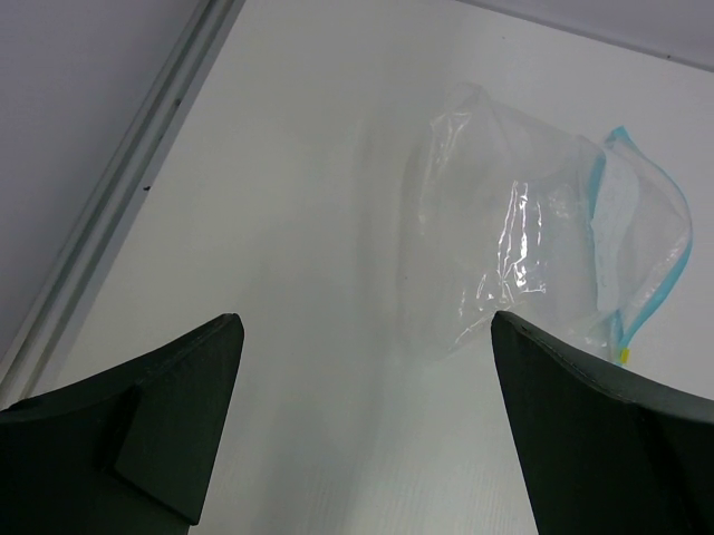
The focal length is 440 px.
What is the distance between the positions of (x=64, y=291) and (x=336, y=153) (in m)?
0.295

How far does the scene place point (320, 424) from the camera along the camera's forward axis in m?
0.370

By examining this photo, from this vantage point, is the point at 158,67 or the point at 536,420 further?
the point at 158,67

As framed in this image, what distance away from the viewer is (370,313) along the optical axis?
408mm

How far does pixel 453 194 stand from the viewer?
0.462 metres

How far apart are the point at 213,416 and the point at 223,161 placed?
37.7 centimetres

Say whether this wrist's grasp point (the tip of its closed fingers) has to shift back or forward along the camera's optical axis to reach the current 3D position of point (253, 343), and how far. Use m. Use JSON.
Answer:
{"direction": "forward", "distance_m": 0.239}

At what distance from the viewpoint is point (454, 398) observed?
1.272ft

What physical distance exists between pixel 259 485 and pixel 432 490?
14.2 centimetres

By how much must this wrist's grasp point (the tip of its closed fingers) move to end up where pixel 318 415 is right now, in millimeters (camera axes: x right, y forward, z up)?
(-39, 223, -107)

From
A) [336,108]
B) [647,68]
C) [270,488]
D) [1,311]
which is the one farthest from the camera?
[647,68]

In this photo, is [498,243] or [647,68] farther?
[647,68]

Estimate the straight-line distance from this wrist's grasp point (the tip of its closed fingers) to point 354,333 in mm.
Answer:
254

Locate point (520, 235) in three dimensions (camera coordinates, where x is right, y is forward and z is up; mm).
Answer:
(164, 451, 34)

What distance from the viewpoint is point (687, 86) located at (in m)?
0.552

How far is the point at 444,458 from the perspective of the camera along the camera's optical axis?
0.369 metres

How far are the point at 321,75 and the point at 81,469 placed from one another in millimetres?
506

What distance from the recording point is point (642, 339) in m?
0.424

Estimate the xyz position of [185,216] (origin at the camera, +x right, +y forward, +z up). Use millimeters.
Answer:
(-173, 426, 51)

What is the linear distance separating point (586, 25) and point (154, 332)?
2.131ft

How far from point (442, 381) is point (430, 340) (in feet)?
0.126

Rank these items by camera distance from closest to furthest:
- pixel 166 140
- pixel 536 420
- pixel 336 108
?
pixel 536 420, pixel 166 140, pixel 336 108

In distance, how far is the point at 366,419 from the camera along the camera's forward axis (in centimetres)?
37.5

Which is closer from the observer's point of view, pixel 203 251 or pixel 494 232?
pixel 203 251

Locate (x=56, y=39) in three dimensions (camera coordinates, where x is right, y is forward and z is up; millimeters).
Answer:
(-266, 374, 199)

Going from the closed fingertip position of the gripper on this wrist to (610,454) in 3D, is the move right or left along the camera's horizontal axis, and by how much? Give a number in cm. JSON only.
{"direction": "right", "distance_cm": 4.3}

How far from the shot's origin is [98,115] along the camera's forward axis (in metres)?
0.446
